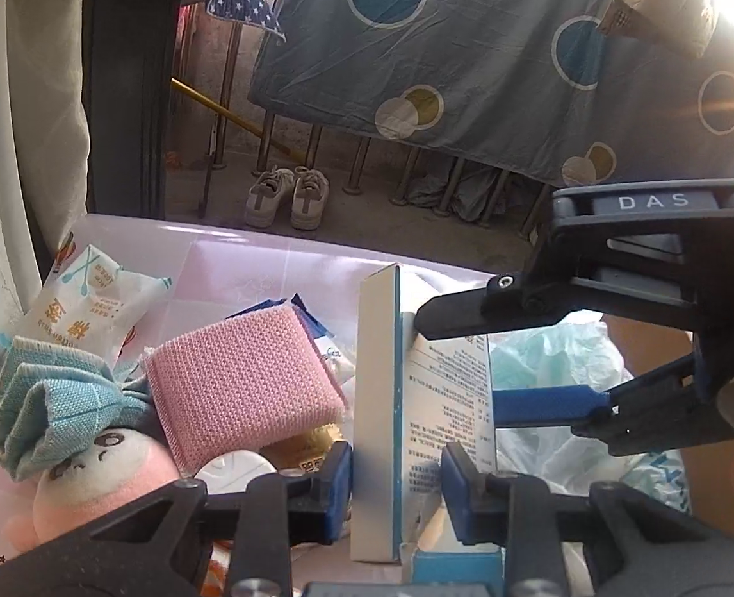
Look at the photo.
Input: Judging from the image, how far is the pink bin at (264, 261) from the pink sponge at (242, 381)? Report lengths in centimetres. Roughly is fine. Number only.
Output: 22
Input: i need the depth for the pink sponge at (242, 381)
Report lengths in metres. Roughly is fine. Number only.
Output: 0.26
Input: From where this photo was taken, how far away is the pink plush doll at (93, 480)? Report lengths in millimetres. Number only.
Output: 191
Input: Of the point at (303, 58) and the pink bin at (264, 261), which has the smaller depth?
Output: pink bin at (264, 261)
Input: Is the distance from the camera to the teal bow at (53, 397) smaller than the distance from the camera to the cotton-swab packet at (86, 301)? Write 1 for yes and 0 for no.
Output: 1
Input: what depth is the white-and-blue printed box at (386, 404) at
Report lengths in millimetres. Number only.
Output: 145
